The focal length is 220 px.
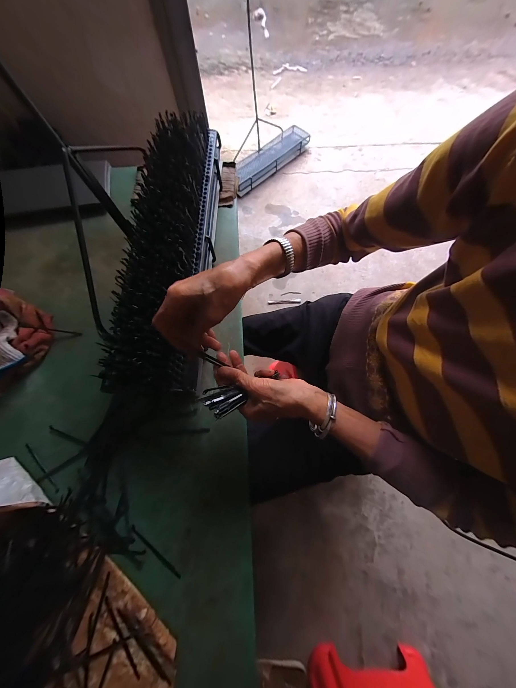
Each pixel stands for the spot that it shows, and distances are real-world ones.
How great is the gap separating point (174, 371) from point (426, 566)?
122.0cm

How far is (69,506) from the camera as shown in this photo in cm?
36.8

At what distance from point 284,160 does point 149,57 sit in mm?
814

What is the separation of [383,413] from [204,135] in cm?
68.1

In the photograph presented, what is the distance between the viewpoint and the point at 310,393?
28.9cm

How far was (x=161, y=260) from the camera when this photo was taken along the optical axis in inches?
14.49

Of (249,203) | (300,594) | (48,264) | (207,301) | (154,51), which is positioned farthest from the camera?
(249,203)

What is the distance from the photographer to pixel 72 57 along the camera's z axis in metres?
0.885

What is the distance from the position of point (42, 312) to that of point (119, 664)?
0.607 metres

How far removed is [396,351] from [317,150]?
1.840 m

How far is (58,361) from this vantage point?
0.456 m

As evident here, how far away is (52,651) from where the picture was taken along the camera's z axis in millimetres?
313

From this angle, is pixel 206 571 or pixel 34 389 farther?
pixel 34 389

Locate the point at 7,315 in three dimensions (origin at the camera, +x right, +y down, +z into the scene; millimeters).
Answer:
(-521, -58, 460)

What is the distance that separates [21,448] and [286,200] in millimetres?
1595

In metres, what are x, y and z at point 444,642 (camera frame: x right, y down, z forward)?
(0.652, 1.045, 0.776)

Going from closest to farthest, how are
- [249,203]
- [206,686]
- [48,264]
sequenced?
[206,686] < [48,264] < [249,203]

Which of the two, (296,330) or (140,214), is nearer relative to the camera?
(140,214)

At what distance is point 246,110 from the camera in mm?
1809

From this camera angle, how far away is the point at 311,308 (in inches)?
20.67

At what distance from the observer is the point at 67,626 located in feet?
1.062

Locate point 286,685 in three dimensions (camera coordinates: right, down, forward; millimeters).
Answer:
(92, 1093, 709)
